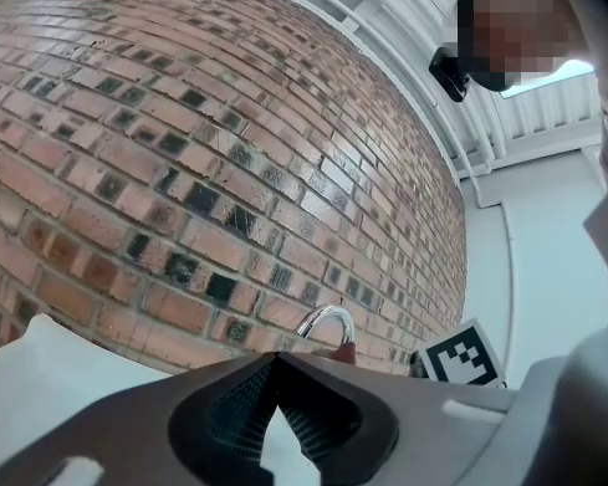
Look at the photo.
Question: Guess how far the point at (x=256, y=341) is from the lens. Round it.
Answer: 0.31 m

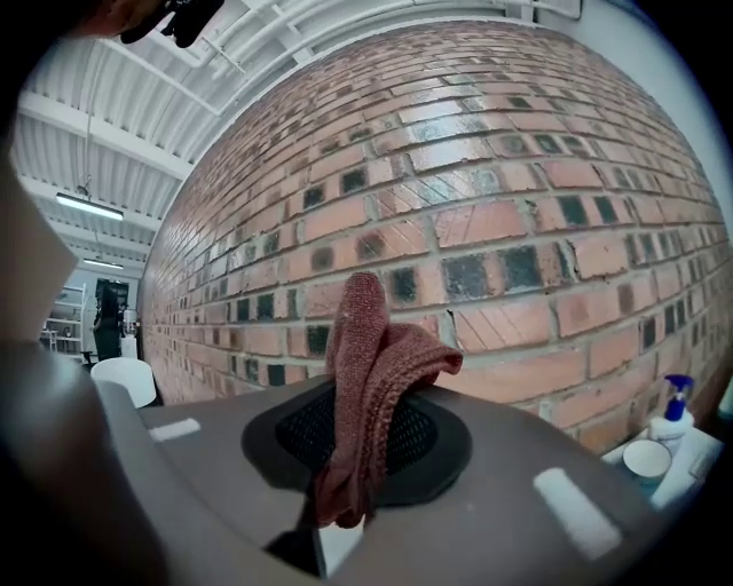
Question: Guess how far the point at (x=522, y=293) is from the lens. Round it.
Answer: 0.15 m

